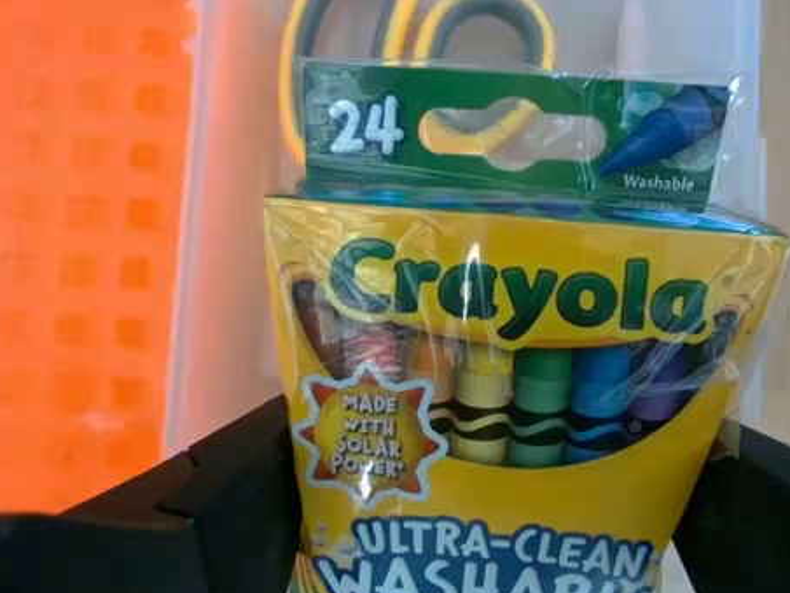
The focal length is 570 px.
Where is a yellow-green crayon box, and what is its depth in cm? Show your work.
Location: (444, 284)
Edge pixels: (279, 344), (745, 355)
Size in pixels = √((745 − 279)² + (355 − 344)²) = 466 px
True size ≈ 6.2 cm
Depth = focal length × true size / size in pixels = 570 × 6.2 / 466 = 7.6 cm
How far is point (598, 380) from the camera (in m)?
0.07
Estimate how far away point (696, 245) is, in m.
0.07
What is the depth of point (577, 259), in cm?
6.9
